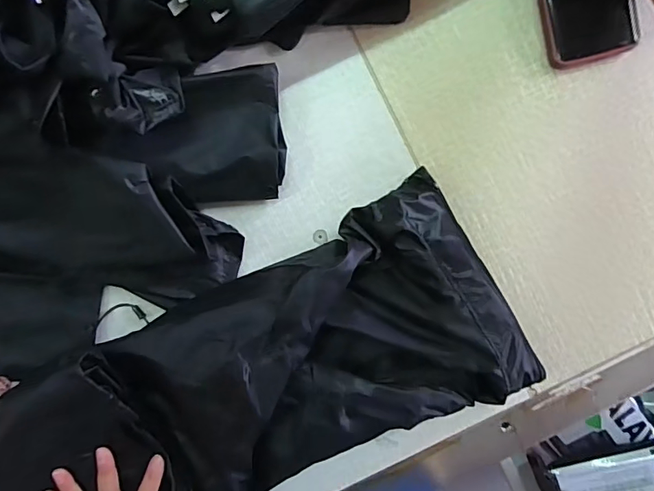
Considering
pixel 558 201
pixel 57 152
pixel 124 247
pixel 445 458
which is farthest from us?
pixel 445 458

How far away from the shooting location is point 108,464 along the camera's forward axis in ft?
1.392

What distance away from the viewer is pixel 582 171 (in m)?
0.473

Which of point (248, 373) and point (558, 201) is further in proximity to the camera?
point (558, 201)

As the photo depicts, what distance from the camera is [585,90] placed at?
0.468 meters

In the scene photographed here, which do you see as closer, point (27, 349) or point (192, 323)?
point (192, 323)

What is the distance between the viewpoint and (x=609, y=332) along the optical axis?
18.99 inches

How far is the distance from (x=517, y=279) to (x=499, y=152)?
0.411 ft

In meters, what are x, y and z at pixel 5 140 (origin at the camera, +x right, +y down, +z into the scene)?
(-0.252, -0.081, 0.356)

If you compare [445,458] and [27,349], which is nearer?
[27,349]

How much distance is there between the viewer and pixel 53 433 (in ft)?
1.321

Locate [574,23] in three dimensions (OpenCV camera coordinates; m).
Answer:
(0.225, -0.201, 0.460)

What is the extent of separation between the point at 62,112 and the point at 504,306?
1.324ft

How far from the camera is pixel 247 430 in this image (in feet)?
1.349

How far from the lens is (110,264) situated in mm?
437

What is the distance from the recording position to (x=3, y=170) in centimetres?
36.8

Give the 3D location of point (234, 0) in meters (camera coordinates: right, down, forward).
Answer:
(-0.069, -0.178, 0.352)

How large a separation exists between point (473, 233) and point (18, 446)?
47.1 centimetres

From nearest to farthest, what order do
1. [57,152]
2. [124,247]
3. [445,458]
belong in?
1. [57,152]
2. [124,247]
3. [445,458]

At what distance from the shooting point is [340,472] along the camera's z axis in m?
0.471

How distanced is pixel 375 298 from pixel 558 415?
234 millimetres

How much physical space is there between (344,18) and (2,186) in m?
0.334
